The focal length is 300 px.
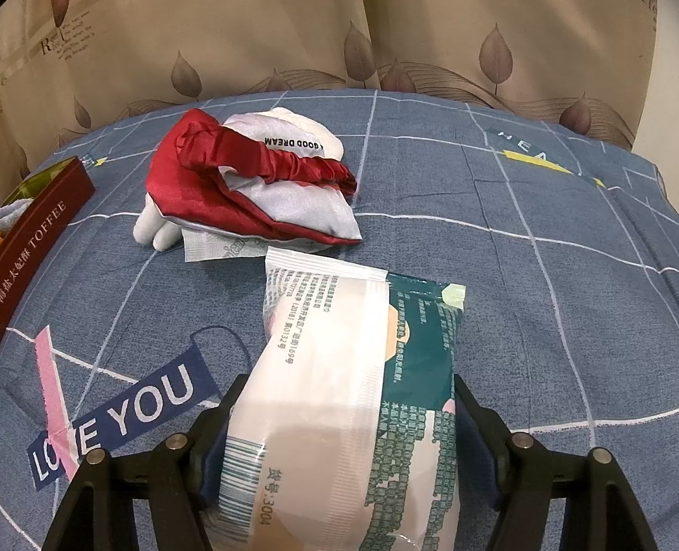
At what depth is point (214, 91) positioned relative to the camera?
381mm

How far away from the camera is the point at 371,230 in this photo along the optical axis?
177 millimetres

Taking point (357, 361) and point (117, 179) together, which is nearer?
point (357, 361)

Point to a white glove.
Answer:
[157,223]

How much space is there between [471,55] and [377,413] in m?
0.441

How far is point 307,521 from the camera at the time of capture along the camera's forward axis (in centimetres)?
5.8

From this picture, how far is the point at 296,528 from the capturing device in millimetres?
57

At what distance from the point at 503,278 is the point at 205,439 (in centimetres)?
15.9

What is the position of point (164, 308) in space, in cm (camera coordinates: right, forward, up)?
(-9.6, 14.6, -1.6)

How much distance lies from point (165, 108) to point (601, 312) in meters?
0.609

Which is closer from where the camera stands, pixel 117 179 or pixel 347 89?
pixel 117 179

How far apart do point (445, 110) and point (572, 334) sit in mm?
306

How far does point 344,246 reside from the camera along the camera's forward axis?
168mm

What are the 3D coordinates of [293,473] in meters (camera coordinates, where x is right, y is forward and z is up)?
(-0.012, 0.066, -0.051)

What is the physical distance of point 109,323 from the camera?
0.140m

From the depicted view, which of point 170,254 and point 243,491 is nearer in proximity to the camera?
point 243,491

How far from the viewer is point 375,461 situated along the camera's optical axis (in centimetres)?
7.1

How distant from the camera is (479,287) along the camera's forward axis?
14.8cm
